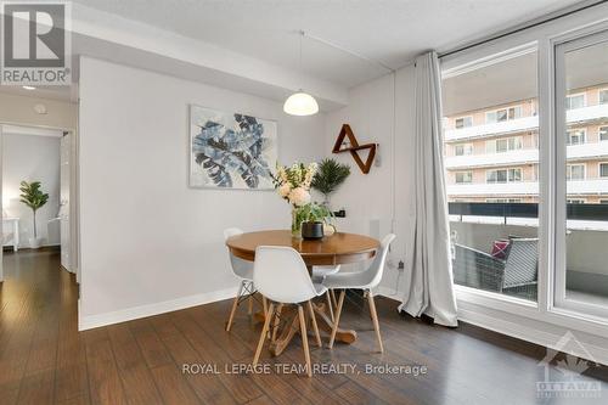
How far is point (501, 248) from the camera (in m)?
2.727
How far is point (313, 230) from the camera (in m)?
2.299
